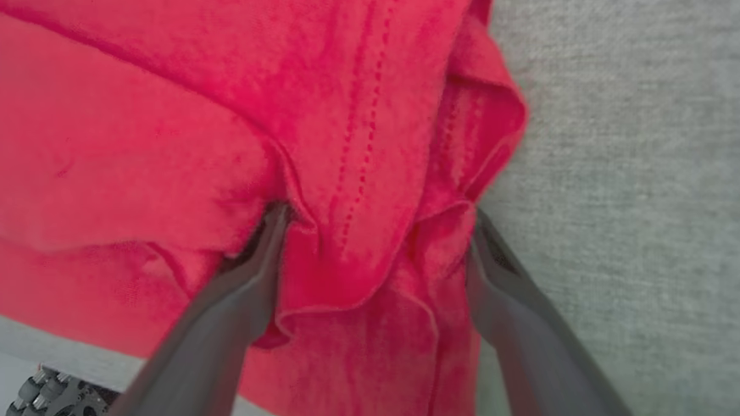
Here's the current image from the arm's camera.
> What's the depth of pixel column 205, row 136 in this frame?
Approximately 9.6 cm.
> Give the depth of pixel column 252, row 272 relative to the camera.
Approximately 8.1 cm.
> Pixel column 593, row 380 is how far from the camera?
Approximately 6.4 cm.
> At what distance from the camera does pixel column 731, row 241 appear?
Approximately 7.8 cm.
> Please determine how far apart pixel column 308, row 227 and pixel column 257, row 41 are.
Approximately 4.3 cm.
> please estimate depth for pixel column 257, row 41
Approximately 9.0 cm.
